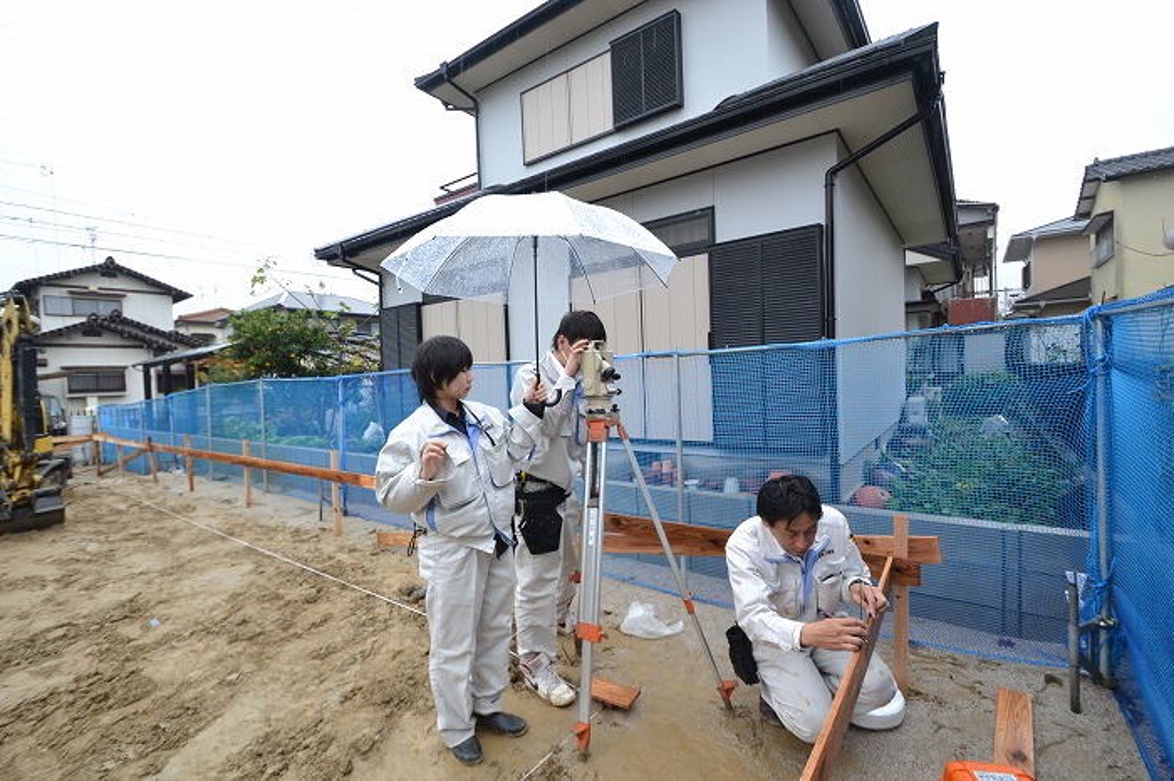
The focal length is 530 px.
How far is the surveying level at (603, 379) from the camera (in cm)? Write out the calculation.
Opposite edges: (599, 342), (601, 416)
Actual size ≈ 32.5 cm
Size in the image = √((601 − 599)² + (416 − 342)²) = 74 px
Depth = focal length × actual size / size in the image = 530 × 32.5 / 74 = 232.8 cm
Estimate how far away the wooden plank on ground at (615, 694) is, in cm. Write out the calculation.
Opposite edges: (591, 683), (638, 696)
Actual size ≈ 25.1 cm
Size in the image = √((638 − 591)² + (696 − 683)²) = 49 px
Depth = focal length × actual size / size in the image = 530 × 25.1 / 49 = 271.5 cm
